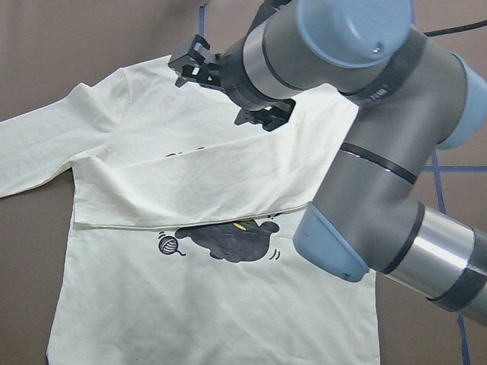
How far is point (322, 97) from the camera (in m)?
0.946
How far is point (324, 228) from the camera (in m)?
0.470
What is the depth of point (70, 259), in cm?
83.6
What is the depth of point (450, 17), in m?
1.020
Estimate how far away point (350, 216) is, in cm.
46.3
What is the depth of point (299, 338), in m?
0.796
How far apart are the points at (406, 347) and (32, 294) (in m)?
0.576
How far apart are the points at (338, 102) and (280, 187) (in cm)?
19.9
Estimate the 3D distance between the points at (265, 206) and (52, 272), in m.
0.354
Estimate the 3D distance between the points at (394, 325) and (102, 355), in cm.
44.2
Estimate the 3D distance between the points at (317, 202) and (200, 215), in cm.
39.9
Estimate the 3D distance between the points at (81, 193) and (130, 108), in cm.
18.3
